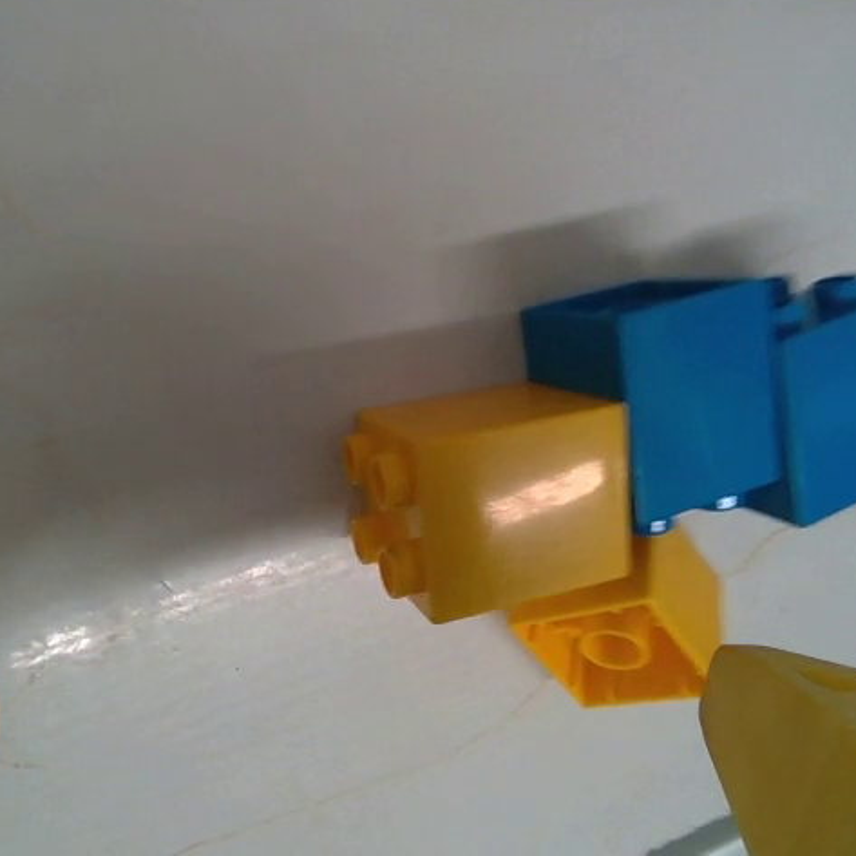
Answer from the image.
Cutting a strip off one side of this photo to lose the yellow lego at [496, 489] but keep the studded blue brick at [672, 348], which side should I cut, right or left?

Left

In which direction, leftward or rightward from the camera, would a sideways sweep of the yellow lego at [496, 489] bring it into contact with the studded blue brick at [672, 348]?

Rightward

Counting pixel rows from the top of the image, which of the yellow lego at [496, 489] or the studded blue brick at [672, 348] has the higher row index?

The yellow lego

